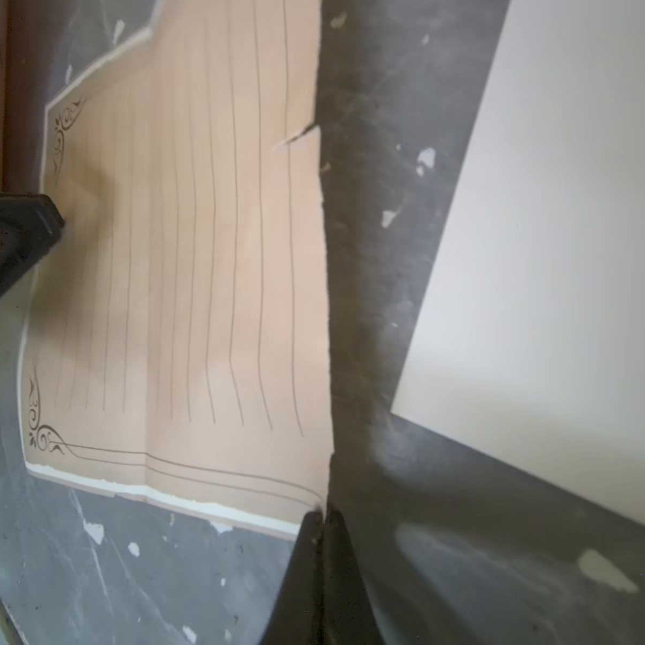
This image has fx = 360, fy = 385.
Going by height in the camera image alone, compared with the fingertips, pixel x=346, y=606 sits lower.
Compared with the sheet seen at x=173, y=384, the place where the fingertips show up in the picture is lower.
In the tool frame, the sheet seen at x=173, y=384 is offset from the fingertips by 5.2 cm left, 1.1 cm up and 4.5 cm forward.
